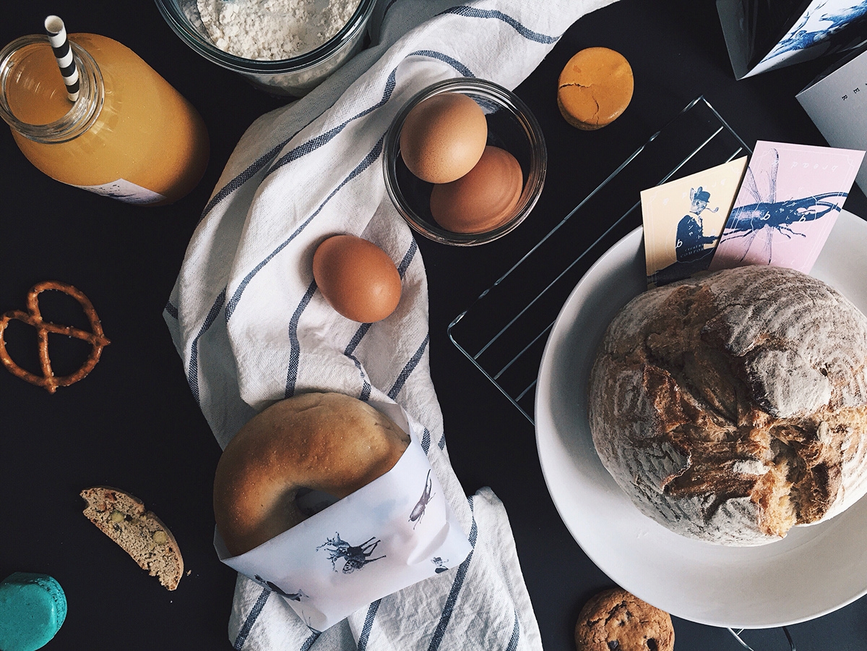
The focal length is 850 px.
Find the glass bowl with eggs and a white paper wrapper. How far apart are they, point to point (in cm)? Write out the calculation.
Glass bowl with eggs: pixel (464, 161), depth ~ 47.3 cm
White paper wrapper: pixel (361, 542), depth ~ 48.6 cm
Offset across the image ~ 22.2 cm
Depth offset = 48.6 - 47.3 = 1.3 cm
Distance = sqrt(offset across the image**2 + depth offset**2) = sqrt(22.2**2 + 1.3**2) = 22.2 cm
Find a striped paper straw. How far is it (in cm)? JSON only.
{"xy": [63, 55], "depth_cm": 39.1}
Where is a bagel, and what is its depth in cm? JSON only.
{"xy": [298, 463], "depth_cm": 48.3}
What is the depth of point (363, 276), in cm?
49.7
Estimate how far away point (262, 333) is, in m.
0.514
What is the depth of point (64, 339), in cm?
54.7
